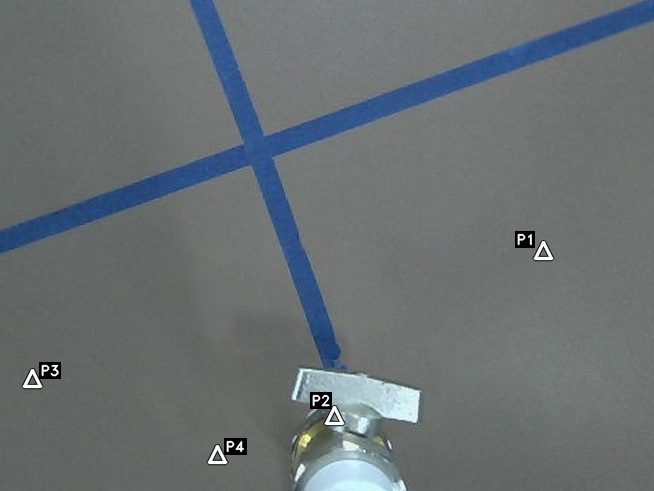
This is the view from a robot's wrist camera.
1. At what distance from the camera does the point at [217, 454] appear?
0.28 m
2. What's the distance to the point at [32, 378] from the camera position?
0.27 m
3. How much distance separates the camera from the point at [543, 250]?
0.29 m
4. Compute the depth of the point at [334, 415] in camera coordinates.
0.23 m
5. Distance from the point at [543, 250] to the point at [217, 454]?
0.18 m
